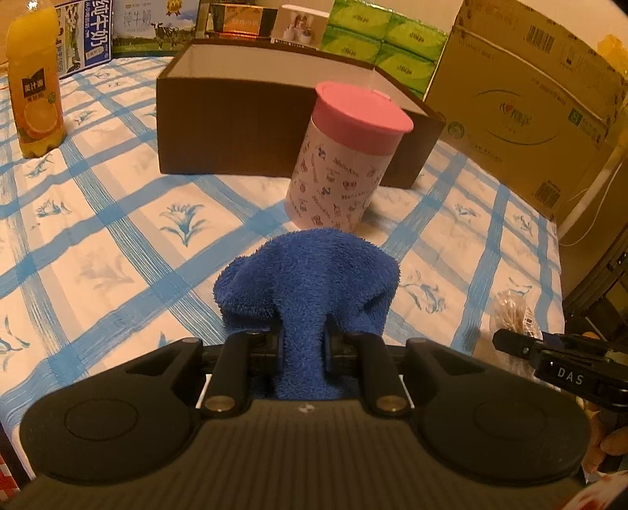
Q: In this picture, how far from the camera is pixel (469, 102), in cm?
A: approx. 49.5 cm
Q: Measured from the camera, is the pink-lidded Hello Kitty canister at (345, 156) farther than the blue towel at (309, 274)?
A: yes
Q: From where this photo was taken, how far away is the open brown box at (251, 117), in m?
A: approx. 0.274 m
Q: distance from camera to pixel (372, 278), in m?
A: approx. 0.153 m
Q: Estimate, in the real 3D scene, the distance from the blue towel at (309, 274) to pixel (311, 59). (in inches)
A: approx. 18.0 in
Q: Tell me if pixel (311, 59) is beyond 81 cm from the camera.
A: no
